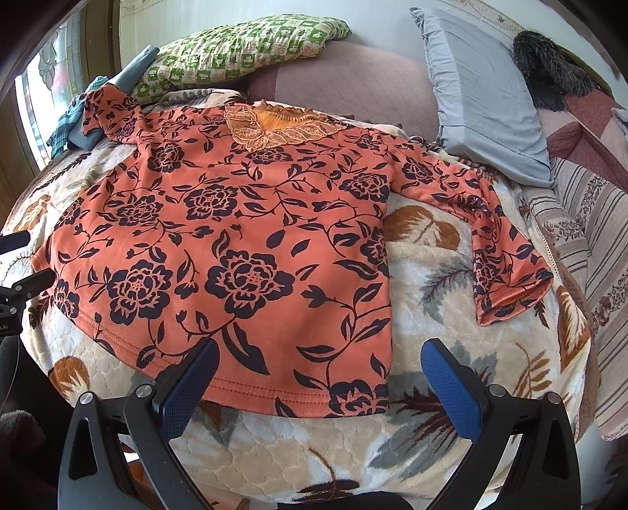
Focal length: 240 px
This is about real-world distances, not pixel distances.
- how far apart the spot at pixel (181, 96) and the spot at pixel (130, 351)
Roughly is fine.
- That's roughly 614 millimetres.
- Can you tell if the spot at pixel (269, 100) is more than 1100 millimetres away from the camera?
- No.
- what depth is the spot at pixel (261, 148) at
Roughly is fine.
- Estimated at 359 millimetres.
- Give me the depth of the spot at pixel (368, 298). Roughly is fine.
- The spot at pixel (368, 298) sits about 216 millimetres away.
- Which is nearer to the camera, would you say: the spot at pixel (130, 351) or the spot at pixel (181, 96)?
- The nearer one is the spot at pixel (130, 351).
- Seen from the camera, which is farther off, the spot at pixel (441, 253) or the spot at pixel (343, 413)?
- The spot at pixel (441, 253) is farther.
